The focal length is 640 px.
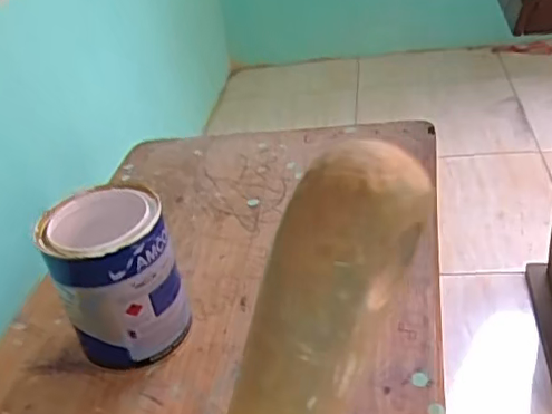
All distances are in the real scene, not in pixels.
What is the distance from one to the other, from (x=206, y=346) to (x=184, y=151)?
1.203 ft

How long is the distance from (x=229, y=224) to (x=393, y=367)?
0.280 metres

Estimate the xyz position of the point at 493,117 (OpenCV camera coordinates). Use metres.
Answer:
(0.530, -0.218, 1.568)

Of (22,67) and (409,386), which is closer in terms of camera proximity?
(409,386)

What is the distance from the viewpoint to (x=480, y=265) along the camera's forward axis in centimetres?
109.8

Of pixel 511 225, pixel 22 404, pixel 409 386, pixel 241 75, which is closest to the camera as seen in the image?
pixel 409 386

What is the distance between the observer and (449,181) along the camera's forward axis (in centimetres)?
134.6

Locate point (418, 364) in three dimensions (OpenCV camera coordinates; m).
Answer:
(0.110, 0.121, 0.492)

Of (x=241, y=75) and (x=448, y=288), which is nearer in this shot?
(x=448, y=288)

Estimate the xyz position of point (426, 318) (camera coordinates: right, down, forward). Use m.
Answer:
(0.125, 0.093, 0.530)

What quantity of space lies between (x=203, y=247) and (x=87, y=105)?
1.219 metres

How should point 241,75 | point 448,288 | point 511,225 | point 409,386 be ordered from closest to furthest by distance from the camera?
point 409,386, point 448,288, point 511,225, point 241,75

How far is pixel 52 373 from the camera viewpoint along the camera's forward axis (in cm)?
54.5

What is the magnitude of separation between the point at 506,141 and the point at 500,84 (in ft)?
1.223

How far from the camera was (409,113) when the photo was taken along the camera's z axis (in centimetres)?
169.8

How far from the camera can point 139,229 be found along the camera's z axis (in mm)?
482

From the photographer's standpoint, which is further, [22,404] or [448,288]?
[448,288]

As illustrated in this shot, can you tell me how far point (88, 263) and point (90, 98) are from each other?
1.393 m

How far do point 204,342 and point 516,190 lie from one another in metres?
0.928

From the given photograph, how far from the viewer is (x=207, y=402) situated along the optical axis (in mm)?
495

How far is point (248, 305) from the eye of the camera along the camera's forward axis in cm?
58.1

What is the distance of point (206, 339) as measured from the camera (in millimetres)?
554

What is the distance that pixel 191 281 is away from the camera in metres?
0.624
